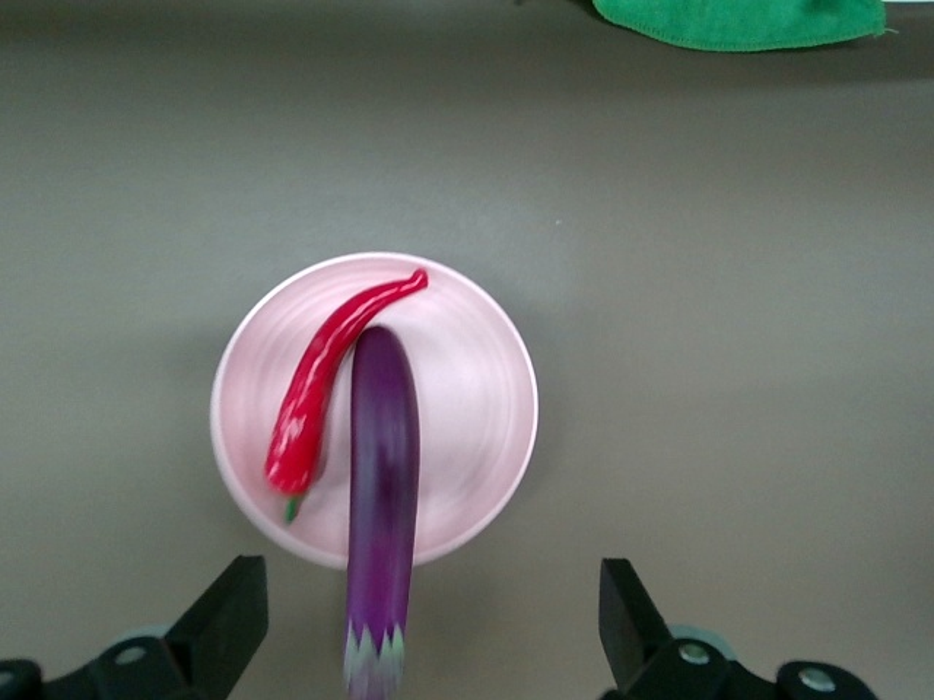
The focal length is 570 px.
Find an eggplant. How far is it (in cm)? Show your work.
Position in the image: (384, 407)
Edge pixels: (351, 512), (415, 513)
Size in the image = sqrt((415 - 351)**2 + (513 - 512)**2) = 64 px
Real size ~ 3.7 cm
Distance from the camera = focal length * real size / size in the image = 570 * 3.7 / 64 = 33.0 cm
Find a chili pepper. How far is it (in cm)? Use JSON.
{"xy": [296, 441], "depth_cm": 34.3}
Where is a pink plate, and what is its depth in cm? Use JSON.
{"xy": [469, 356], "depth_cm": 37.7}
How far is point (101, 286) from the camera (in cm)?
34.0
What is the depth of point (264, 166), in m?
0.350
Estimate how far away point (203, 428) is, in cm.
35.8
